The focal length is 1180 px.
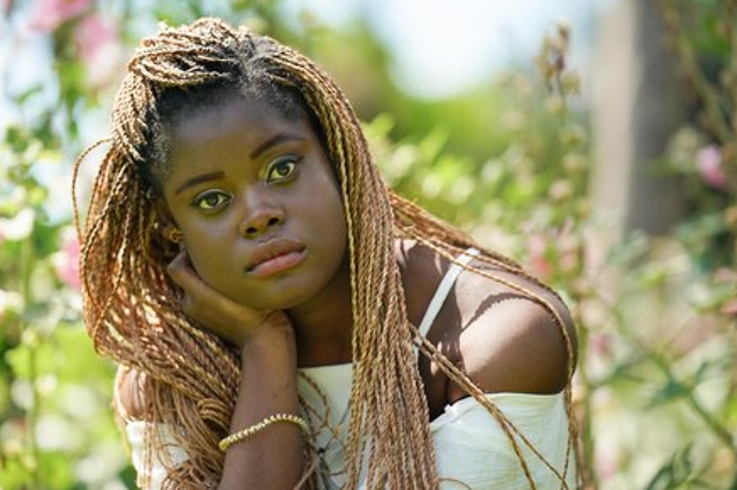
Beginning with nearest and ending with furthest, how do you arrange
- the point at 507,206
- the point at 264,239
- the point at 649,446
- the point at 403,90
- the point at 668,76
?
the point at 264,239 < the point at 507,206 < the point at 649,446 < the point at 668,76 < the point at 403,90

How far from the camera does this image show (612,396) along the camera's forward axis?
3433 mm

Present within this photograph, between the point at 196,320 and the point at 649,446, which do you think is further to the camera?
the point at 649,446

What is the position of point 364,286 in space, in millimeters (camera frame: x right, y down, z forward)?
(-6, 59, 1695)

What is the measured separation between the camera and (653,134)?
5.38 metres

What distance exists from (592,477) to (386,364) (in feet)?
2.43

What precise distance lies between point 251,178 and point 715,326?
7.78 ft

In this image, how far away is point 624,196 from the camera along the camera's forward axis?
5.48 m

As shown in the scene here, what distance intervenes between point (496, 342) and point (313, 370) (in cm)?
35

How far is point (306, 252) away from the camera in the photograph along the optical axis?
1647 mm

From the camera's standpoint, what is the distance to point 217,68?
5.47 feet

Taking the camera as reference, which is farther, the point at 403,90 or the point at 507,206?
the point at 403,90

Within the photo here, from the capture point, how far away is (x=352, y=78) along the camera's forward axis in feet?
61.5

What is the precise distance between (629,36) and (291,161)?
410 cm

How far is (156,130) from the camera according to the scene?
167 cm

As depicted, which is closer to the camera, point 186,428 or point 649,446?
point 186,428

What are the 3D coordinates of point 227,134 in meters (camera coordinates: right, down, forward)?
(-0.19, -0.15, 1.62)

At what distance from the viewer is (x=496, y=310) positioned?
1.67 metres

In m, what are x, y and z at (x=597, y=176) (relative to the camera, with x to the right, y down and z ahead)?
(1.17, -0.35, 6.07)

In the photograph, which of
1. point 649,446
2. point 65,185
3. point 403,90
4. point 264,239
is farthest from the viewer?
point 403,90

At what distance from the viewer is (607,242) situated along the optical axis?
11.0 ft

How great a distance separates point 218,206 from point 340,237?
0.58 ft

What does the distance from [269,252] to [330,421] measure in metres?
0.34
